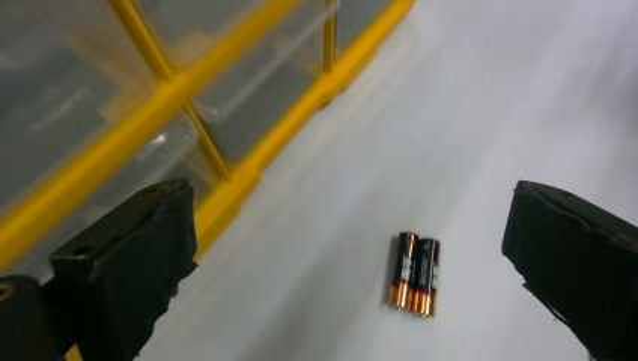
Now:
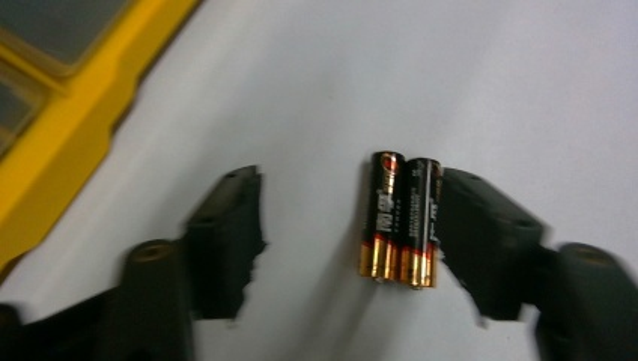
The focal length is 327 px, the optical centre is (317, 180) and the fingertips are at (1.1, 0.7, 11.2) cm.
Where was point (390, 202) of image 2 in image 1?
[409, 262]
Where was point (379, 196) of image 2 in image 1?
[403, 258]
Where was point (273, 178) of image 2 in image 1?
[337, 241]
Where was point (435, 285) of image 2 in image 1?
[434, 315]
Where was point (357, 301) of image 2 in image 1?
[386, 321]
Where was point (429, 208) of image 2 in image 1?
[432, 268]
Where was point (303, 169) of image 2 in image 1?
[356, 237]
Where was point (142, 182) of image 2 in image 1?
[256, 236]
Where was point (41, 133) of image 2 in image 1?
[212, 203]
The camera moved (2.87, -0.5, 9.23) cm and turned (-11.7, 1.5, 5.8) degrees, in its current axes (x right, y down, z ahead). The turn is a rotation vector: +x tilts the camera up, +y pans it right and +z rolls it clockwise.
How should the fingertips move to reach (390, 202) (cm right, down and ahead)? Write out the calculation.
Match in image 1: (409, 262)
Lens distortion: small
With the camera's turn undone = (409, 262) rotated by (11.7, -1.5, -5.8) degrees = (402, 184)
Shift in y = 184 - 202 = -18 px
Pixels from centre = 184 - 180 = 4 px
Depth = (focal length * move down - pixels from centre * move ahead) / shift = (327 * (-0.5) - 4 * 9.23) / (-18) = (-163.5 - 36.92) / (-18) = -200.42 / (-18) = 11.1 cm
Right of the camera = (x - centre x) * depth / focal length = (390 - 317) * 11.1 / 327 = 2.5 cm
Down from the camera = (y - centre y) * depth / focal length = (202 - 180) * 11.1 / 327 = 0.7 cm
Offset = (right, down, depth) - fingertips = (2.5, 0.7, 11.1) - (1.1, 0.7, 11.2) = (1.4, 0.0, -0.1) cm
Between the fingers? yes
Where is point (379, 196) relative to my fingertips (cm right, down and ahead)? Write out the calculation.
Match in image 1: (403, 258)
Lens distortion: small
With the camera's turn undone = (403, 258) rotated by (11.7, -1.5, -5.8) degrees = (396, 181)
Shift in x = 396 - 379 = 17 px
Pixels from centre = 396 - 317 = 79 px
Depth = (focal length * move right - pixels from centre * move ahead) / shift = (327 * 2.87 - 79 * 9.23) / 17 = (938.49 - 729.17) / 17 = 209.32 / 17 = 12.3 cm
Right of the camera = (x - centre x) * depth / focal length = (379 - 317) * 12.3 / 327 = 2.3 cm
Down from the camera = (y - centre y) * depth / focal length = (196 - 180) * 12.3 / 327 = 0.6 cm
Offset = (right, down, depth) - fingertips = (2.3, 0.6, 12.3) - (1.1, 0.7, 11.2) = (1.2, -0.1, 1.1) cm
Between the fingers? maybe
